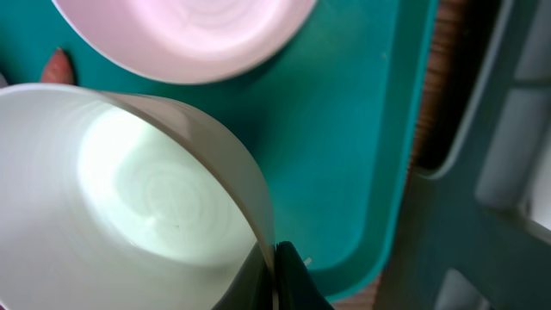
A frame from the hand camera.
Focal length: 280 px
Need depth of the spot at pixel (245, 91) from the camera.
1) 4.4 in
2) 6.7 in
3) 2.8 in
2
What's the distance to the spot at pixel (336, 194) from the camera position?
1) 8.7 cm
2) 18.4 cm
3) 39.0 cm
2
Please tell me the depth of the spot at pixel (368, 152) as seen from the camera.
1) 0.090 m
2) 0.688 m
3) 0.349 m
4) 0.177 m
4
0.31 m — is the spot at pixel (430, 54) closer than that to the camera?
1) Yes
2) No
1
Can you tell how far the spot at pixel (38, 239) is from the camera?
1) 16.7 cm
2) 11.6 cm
2
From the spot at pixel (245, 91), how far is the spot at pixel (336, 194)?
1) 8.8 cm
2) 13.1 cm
1
